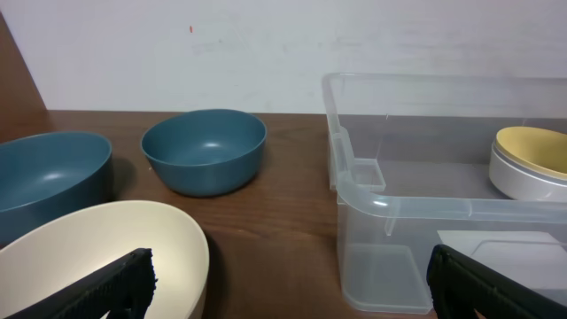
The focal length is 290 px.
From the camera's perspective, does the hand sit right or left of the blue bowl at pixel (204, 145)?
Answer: Right
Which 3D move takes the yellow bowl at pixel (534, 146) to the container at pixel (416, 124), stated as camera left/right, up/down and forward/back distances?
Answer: Left 12.1 cm, up 3.4 cm, forward 5.6 cm
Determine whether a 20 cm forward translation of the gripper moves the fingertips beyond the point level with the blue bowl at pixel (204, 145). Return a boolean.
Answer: False
